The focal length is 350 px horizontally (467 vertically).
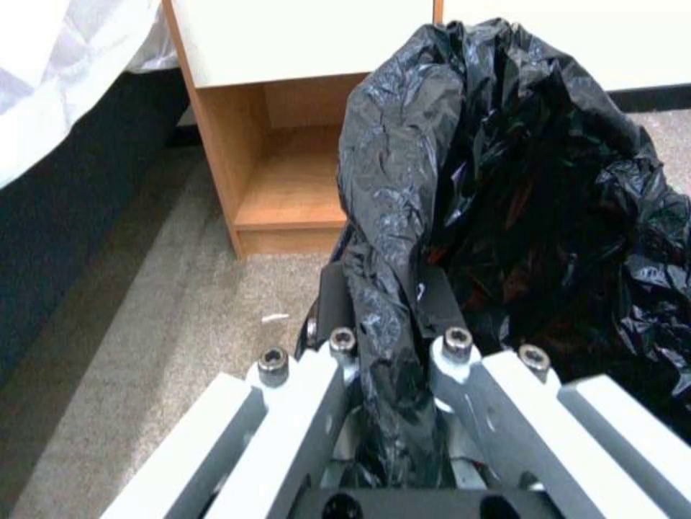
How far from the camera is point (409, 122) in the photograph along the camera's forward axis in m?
0.131

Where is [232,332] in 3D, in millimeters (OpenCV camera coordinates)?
(-198, 98, 628)

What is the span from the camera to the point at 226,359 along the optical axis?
597 millimetres

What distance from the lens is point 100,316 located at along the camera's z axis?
68.0 cm

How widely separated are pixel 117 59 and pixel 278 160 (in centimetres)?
42.4

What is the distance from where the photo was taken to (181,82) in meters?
0.687

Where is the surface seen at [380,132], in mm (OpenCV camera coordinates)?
(14, -35, 131)

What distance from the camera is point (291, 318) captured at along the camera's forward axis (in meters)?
0.635

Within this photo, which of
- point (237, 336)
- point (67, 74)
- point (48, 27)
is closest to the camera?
point (48, 27)

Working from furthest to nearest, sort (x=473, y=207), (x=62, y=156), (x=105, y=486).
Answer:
(x=105, y=486) > (x=62, y=156) > (x=473, y=207)

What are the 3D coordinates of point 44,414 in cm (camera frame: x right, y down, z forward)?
(-48.4, 18.9, 56.7)

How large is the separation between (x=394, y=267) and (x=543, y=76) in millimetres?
101

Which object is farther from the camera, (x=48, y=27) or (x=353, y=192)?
(x=48, y=27)

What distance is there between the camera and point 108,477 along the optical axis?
501mm

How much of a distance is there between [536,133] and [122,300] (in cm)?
76.2

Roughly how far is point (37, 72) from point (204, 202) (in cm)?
57.8

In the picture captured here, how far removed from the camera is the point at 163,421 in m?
0.543

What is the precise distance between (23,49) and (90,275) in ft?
1.856

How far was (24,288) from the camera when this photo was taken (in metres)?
0.385

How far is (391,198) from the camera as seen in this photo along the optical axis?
4.54 inches

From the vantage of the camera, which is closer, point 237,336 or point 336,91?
point 237,336

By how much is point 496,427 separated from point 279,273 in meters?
0.641

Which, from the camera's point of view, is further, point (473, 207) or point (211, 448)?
point (473, 207)
